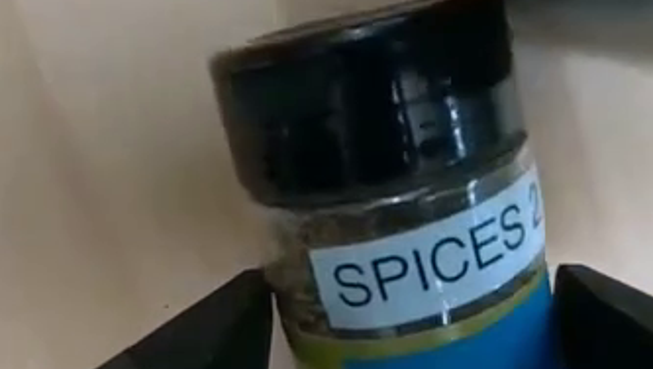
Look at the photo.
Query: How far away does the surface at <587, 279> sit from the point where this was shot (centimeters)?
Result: 9.9 centimeters
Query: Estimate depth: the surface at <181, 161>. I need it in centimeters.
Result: 13.2 centimeters
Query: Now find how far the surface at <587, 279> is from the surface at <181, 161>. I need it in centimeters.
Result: 8.0 centimeters
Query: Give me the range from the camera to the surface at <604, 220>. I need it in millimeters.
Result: 131 millimeters
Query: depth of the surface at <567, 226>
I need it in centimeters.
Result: 13.2 centimeters
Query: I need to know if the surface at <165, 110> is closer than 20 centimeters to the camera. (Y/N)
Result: Y
